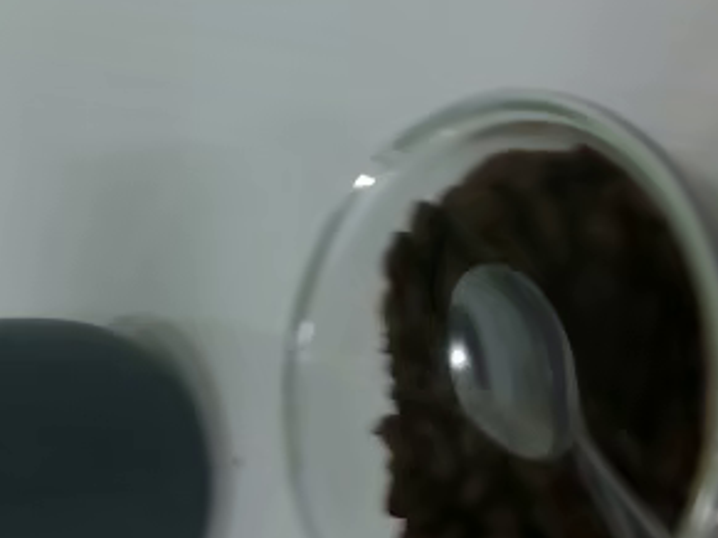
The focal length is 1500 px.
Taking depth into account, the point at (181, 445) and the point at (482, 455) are 16.6 cm apart.
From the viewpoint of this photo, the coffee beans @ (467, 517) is 23.1 cm away.
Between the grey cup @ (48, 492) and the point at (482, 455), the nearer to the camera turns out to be the point at (482, 455).
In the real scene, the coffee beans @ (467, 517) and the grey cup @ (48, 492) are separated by 14.7 cm, point to point.
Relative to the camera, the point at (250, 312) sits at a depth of 38.6 cm.
